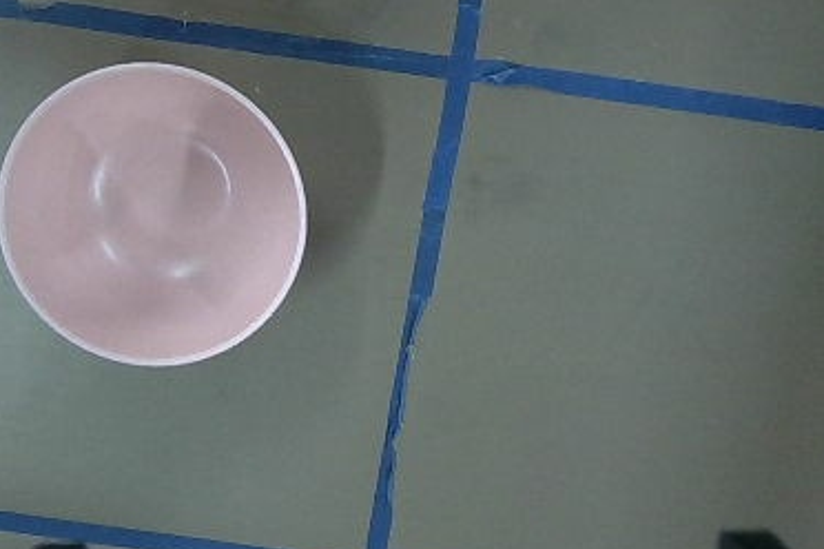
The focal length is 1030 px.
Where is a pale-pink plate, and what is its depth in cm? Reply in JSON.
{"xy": [151, 200], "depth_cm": 44.8}
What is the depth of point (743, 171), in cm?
43.5
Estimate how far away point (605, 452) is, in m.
0.46
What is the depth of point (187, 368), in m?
0.46
